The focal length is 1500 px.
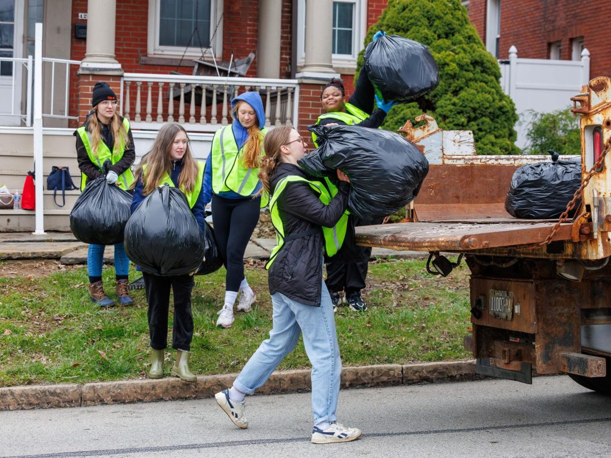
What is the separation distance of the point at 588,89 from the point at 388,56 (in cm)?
235

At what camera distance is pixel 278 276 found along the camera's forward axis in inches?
324

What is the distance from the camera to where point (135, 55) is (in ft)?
75.3

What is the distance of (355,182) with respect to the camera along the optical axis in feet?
26.3

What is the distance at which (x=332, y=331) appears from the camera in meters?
8.35

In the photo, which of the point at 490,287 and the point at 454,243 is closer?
the point at 454,243

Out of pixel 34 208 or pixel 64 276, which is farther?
pixel 34 208

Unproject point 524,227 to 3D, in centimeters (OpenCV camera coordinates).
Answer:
(107, -1, 732)

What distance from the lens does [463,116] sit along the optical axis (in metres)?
18.6

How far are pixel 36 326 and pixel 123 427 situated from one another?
3.04 metres

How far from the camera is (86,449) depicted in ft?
27.4

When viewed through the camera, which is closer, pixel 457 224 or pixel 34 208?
pixel 457 224

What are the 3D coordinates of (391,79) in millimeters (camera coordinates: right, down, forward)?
(565, -975, 9823)

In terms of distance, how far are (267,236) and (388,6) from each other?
3530mm

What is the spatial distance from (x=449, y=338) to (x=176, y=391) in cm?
282

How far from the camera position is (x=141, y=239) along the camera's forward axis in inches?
384

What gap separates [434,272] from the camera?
389 inches

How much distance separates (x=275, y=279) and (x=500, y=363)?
4.87 feet

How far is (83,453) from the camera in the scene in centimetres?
820

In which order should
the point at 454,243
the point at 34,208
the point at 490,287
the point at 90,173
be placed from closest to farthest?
the point at 454,243, the point at 490,287, the point at 90,173, the point at 34,208

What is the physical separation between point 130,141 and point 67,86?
7.74 m

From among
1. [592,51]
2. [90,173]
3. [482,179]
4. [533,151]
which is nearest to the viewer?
[482,179]

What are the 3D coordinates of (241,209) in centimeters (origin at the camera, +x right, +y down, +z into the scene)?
(-52, -16, 1209)
